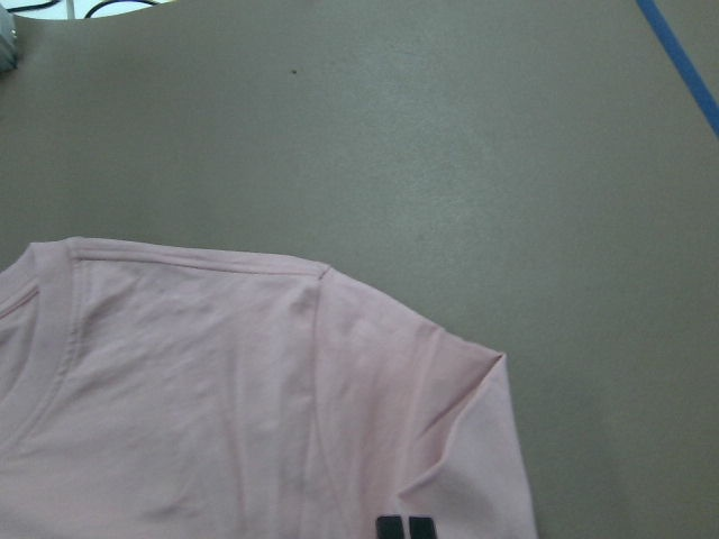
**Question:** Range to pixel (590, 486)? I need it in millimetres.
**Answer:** Approximately 221 millimetres.

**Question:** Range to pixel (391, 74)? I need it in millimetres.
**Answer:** Approximately 300 millimetres.

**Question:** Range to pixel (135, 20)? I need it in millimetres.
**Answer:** Approximately 323 millimetres.

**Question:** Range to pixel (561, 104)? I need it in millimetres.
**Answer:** Approximately 288 millimetres.

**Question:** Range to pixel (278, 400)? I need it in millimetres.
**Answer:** Approximately 238 millimetres.

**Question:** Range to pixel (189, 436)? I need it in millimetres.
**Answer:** Approximately 236 millimetres.

